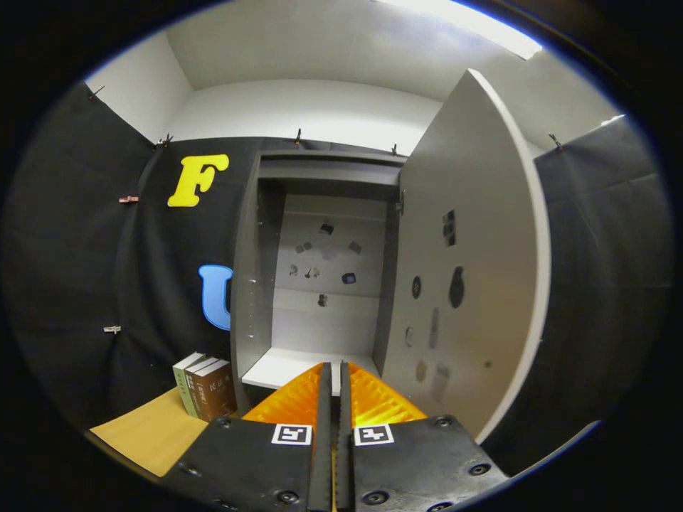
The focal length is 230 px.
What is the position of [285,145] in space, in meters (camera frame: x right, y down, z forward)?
(-0.266, -0.614, 0.985)

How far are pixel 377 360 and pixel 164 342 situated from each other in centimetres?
93.6

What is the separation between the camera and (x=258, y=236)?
1.835 feet

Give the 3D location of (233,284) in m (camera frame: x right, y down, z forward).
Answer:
(-0.226, 0.065, 0.447)

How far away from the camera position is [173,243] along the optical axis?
0.833 metres

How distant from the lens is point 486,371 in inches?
5.94

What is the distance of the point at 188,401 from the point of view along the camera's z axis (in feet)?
1.499

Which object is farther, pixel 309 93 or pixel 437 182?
pixel 309 93

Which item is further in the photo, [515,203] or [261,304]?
[261,304]

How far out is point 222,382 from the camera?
21.70 inches

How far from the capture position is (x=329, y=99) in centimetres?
107.3

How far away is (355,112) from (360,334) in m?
1.280

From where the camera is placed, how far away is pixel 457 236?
25.4cm

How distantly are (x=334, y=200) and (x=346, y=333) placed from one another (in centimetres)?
51.6

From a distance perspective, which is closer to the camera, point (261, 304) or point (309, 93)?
point (261, 304)

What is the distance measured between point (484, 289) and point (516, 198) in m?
0.101

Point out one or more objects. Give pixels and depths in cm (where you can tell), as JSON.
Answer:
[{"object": "wooden tabletop", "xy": [152, 433]}, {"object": "grey cabinet", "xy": [320, 285], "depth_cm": 74.0}, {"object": "white shelf floor", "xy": [292, 365], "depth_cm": 57.4}]

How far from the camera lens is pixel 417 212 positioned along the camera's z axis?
40.2 centimetres
